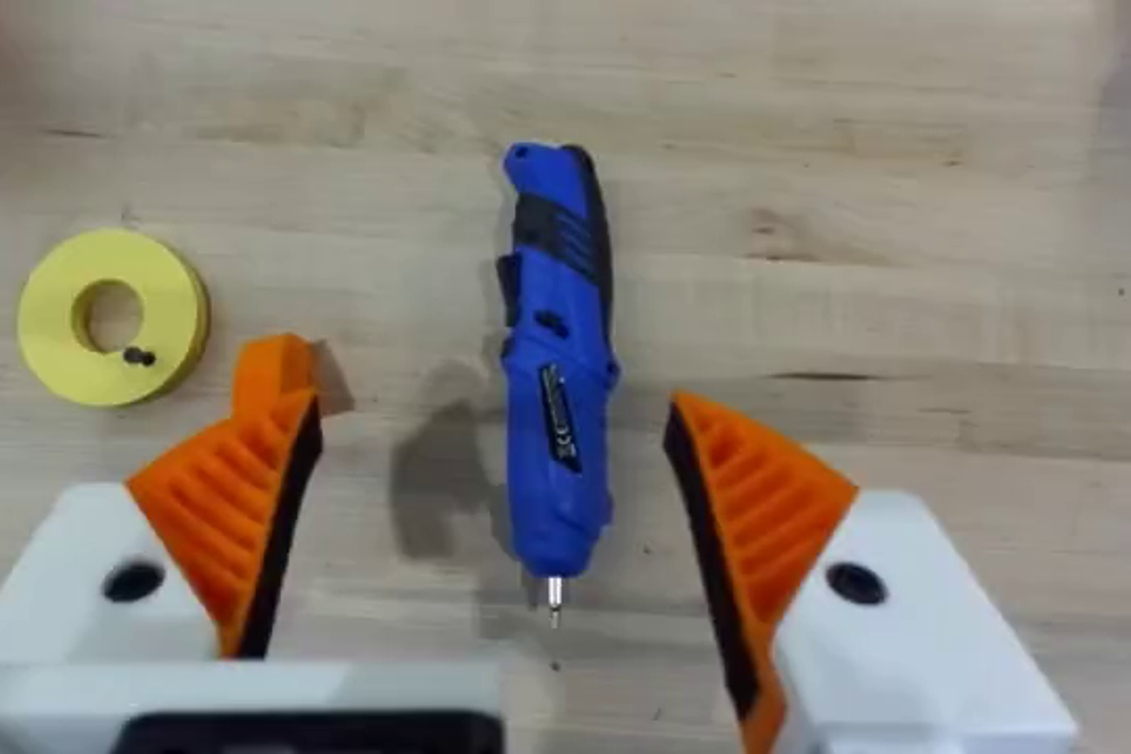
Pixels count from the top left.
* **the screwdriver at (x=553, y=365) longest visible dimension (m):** 0.20
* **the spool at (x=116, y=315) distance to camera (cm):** 39
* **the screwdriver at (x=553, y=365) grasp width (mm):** 53
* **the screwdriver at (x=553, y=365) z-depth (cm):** 35
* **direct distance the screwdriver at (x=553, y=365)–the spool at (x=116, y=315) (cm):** 23
